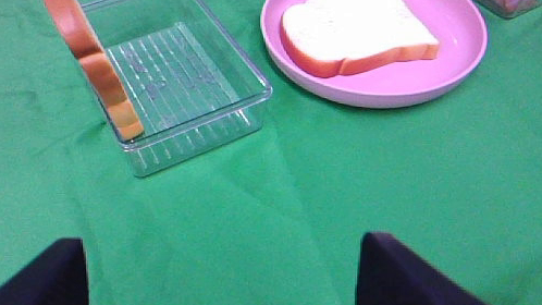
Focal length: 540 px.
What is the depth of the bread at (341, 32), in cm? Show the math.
True size ≈ 13.4 cm
Opposite edges: (283, 44), (416, 17)
Size in the image = √((416 - 283)² + (44 - 17)²) = 136 px
Distance from the camera = focal length × true size / size in the image = 540 × 13.4 / 136 = 53.2 cm
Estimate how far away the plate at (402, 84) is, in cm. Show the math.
True size ≈ 20.6 cm
Opposite edges: (262, 32), (487, 32)
Size in the image = 487 - 262 = 225 px
Distance from the camera = focal length × true size / size in the image = 540 × 20.6 / 225 = 49.4 cm
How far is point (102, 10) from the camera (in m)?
0.532
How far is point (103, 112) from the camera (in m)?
0.438
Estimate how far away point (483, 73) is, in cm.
50.8
